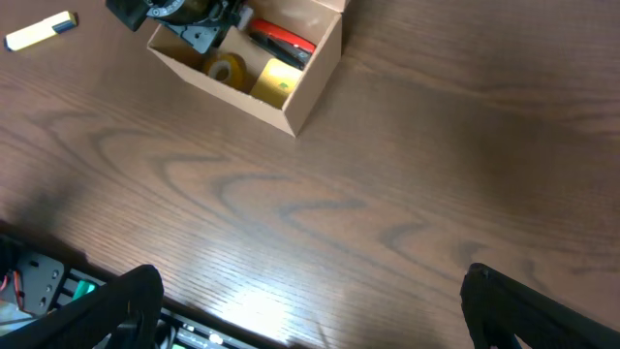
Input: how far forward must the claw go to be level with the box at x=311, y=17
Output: 36.4 cm.
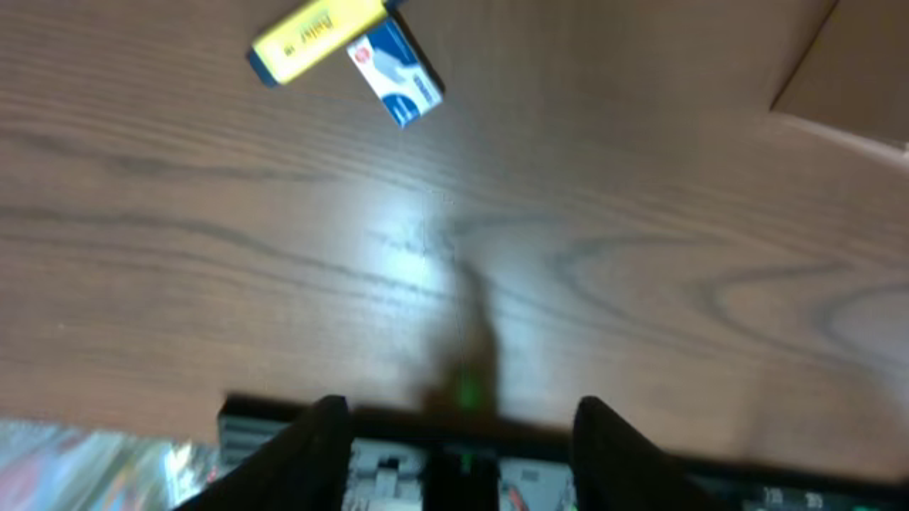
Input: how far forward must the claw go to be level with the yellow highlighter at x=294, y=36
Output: 21.3 cm.
